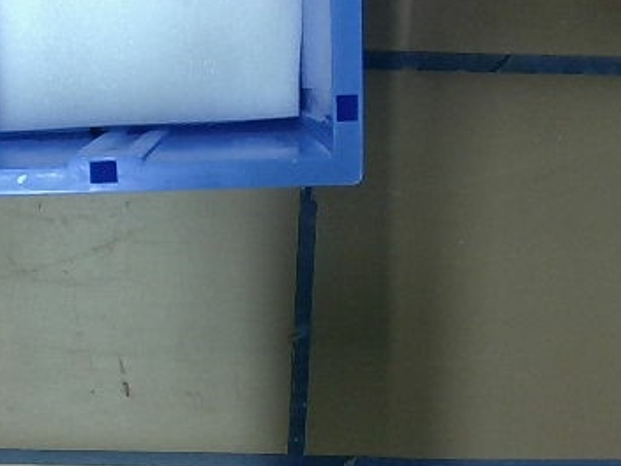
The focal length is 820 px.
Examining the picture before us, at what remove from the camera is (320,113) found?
352 millimetres

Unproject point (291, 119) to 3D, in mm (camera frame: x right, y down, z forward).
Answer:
(-10, -59, 423)

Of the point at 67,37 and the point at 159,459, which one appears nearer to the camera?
the point at 67,37

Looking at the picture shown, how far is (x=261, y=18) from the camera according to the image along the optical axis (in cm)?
40.9

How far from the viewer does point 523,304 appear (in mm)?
486

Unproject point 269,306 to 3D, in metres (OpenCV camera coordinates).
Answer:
(-0.024, 0.043, 0.473)

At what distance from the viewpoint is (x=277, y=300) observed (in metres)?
0.473

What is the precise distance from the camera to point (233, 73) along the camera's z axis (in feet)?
1.353

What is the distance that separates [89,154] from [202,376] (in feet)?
0.648

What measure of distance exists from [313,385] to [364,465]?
60 mm

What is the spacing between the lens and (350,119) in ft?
1.042

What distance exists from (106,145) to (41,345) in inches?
6.43

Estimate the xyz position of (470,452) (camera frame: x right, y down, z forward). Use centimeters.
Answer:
(9.6, 13.3, 50.1)

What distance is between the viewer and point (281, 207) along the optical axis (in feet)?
1.518

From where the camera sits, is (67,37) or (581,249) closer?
(67,37)

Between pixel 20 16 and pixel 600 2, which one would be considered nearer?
pixel 20 16

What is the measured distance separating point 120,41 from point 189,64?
3.6cm

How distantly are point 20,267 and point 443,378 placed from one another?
256 millimetres

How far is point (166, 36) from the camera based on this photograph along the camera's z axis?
405mm

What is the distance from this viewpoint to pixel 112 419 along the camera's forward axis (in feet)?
1.571

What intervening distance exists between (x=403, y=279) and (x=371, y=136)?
8.5 cm
